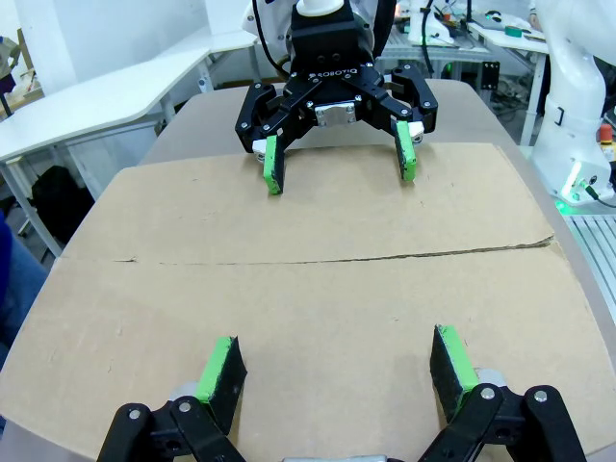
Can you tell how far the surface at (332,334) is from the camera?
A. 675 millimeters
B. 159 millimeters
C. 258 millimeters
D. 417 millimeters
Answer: B
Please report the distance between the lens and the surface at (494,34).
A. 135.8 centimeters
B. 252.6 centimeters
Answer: A
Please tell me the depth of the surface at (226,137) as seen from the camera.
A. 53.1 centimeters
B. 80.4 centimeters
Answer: A
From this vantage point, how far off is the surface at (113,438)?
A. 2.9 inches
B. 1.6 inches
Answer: A
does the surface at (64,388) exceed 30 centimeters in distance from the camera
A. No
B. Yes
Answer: A
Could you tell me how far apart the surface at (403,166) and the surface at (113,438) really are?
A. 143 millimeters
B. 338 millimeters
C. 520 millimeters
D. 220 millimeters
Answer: D
